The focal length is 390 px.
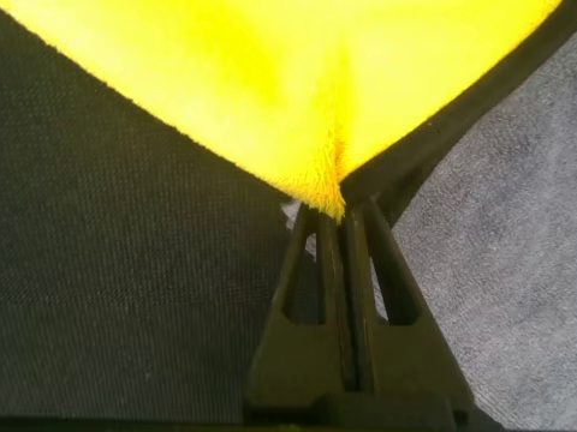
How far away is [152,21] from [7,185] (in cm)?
7.0

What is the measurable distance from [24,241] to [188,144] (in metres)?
0.064

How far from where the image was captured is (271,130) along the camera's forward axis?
0.125m

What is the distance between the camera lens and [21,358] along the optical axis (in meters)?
0.146

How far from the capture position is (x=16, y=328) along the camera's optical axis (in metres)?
0.142

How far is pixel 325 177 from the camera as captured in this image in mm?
121

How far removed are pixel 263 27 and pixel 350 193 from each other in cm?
5.9

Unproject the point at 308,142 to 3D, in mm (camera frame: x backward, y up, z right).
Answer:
(-123, 23, 6)

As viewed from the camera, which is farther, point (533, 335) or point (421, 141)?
point (533, 335)

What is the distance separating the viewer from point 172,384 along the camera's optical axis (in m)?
0.157

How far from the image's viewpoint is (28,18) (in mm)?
111

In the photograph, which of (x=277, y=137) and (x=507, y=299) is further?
(x=507, y=299)

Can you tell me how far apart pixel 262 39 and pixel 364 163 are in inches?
2.02

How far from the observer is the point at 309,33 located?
12.5 centimetres

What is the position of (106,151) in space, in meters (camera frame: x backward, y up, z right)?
(-0.128, 0.021, -0.059)

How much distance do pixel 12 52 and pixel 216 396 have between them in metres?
0.140

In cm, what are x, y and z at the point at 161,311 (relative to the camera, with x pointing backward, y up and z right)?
(-14.7, -3.6, -4.7)

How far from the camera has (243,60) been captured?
12.3 centimetres

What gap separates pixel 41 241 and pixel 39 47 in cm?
6.2

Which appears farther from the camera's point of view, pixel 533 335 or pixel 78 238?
pixel 533 335

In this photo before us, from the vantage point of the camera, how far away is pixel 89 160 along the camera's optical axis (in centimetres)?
12.8
